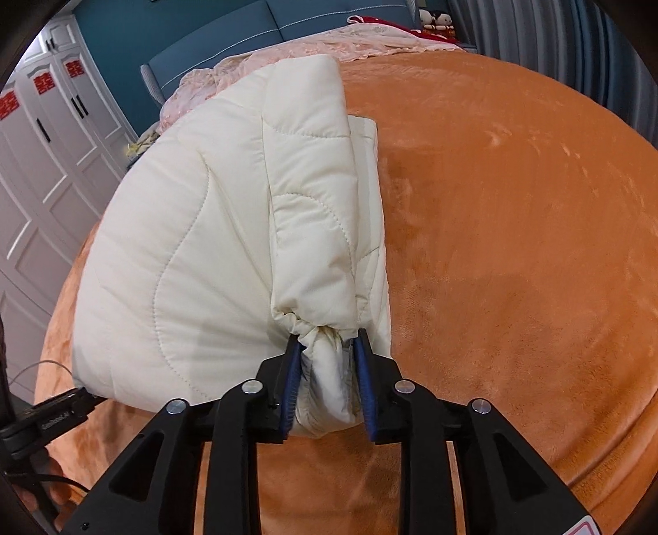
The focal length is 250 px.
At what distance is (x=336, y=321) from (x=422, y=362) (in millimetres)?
52

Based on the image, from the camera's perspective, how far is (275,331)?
11.5 centimetres

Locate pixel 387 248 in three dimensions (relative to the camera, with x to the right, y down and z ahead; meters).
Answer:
(0.038, -0.018, 0.163)

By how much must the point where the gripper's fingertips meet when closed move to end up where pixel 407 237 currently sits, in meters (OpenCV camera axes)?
(0.052, -0.062, 0.035)

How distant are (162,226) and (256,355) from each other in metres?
0.089

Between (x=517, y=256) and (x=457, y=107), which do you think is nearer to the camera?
(x=517, y=256)

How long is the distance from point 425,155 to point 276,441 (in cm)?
26.2

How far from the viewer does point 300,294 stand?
10.1 cm

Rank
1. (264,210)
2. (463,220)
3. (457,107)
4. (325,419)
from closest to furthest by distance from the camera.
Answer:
(325,419)
(264,210)
(463,220)
(457,107)

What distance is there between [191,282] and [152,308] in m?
0.030

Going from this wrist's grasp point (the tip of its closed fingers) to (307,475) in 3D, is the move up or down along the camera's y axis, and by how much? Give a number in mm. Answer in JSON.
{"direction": "down", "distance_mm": 67}

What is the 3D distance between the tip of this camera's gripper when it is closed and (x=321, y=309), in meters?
0.036

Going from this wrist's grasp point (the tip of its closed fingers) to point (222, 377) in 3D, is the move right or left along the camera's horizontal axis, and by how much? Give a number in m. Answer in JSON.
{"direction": "left", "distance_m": 0.053}

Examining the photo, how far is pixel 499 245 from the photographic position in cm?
13.9

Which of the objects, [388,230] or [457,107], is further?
[457,107]

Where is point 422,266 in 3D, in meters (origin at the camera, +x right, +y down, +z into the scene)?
(0.057, -0.005, 0.147)

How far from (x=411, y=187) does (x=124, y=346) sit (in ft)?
0.780

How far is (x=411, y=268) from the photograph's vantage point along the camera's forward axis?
0.149 m

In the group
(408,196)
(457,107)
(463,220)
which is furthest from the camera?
(457,107)

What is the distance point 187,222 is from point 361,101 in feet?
1.408

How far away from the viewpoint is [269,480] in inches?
3.98

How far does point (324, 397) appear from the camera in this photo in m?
0.096

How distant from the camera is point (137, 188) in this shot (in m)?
0.132

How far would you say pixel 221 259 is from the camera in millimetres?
117

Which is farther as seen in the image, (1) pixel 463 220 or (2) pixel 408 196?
(2) pixel 408 196

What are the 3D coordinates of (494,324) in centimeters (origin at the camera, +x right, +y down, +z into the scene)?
(8.8, 2.6, 11.3)

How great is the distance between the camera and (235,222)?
120 millimetres
